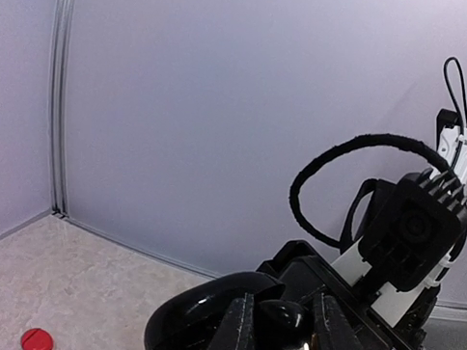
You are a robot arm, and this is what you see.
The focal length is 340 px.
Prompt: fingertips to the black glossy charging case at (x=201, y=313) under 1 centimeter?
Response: nope

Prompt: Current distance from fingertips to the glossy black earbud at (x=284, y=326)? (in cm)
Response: Approximately 1.6 centimeters.

